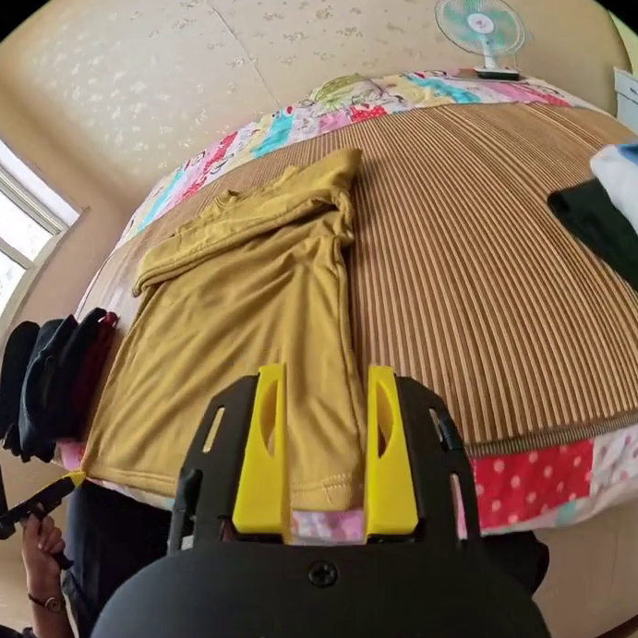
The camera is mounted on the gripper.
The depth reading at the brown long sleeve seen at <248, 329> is 33.7 cm.
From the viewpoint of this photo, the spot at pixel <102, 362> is 55.1 cm away.
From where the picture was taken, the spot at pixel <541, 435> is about 15.8 cm away.
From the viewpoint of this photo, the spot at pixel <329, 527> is 18.4 cm away.
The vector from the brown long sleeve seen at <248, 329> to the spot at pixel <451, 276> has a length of 25.7 cm.
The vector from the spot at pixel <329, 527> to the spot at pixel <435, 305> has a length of 24.5 cm.
